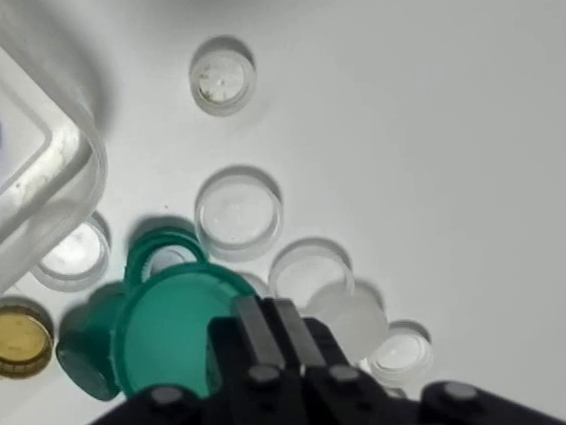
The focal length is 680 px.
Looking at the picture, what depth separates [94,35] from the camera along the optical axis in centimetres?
28.0

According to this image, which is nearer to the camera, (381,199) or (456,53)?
(456,53)

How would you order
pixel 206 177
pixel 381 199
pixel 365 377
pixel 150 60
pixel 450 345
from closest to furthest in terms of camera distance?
pixel 365 377
pixel 150 60
pixel 206 177
pixel 381 199
pixel 450 345

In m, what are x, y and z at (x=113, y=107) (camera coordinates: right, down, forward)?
(-0.073, -0.046, 0.293)

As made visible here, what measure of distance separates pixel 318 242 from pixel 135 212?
0.294 feet

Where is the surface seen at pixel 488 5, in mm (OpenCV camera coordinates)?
(80, -83, 311)

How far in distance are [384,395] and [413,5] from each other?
8.49 inches

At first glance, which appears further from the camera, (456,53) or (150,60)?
(456,53)

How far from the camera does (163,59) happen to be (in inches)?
11.42

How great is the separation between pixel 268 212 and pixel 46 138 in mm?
108

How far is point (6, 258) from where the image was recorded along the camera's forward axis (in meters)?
0.309

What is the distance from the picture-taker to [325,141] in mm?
319

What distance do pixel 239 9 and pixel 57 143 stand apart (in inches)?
3.76

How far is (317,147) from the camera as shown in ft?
1.050

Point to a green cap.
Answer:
[160,332]

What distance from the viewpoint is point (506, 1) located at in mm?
312

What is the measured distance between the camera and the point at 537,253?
36.5 cm

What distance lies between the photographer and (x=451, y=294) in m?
0.365
